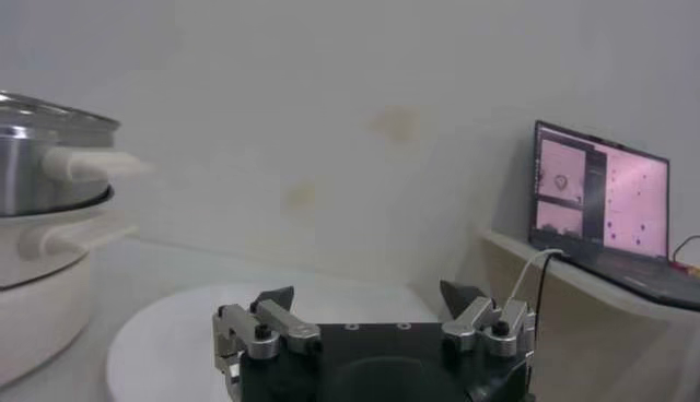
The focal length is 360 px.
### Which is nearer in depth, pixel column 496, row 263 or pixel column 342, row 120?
Pixel column 342, row 120.

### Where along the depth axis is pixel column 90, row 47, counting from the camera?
60.3 centimeters.

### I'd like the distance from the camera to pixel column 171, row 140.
64.8 centimeters.

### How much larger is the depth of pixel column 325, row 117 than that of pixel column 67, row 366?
36.7 centimeters.

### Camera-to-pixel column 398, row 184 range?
74.1 centimeters.

